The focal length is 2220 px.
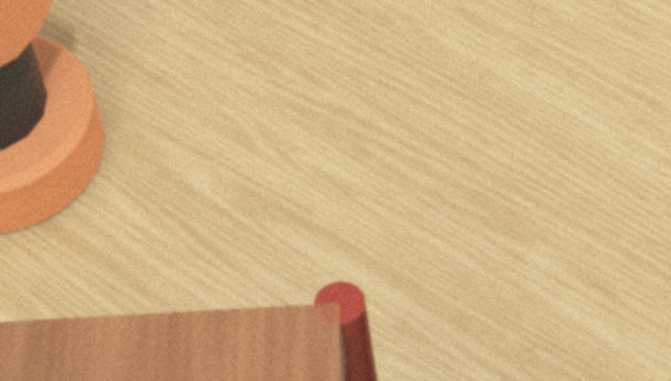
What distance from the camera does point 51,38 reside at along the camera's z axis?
3.426 ft

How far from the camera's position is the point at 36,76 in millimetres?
958

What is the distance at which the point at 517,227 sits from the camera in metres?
0.951

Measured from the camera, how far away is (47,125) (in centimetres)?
96.6

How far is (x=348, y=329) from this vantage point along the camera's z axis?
1.768 ft
